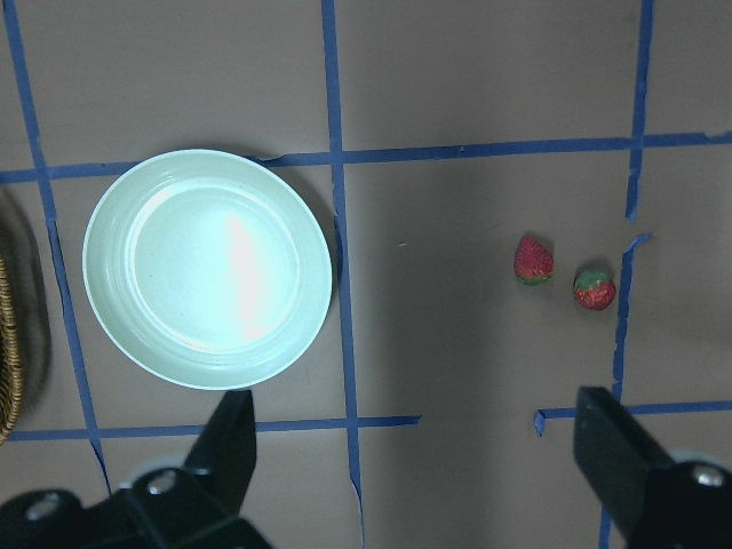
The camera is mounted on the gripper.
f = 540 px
- closer one (pixel x=90, y=62, pixel x=652, y=408): pixel x=90, y=62
- pixel x=281, y=259 z-depth (cm): 44.1
- pixel x=317, y=64 camera range (cm): 40.8
- estimated depth of pixel x=334, y=295 (cm): 45.4
- viewer distance to pixel x=565, y=141 (cm): 42.3
- pixel x=296, y=300 distance from lens (cm): 44.6
- distance pixel x=317, y=64 to pixel x=281, y=259 (cm): 15.5
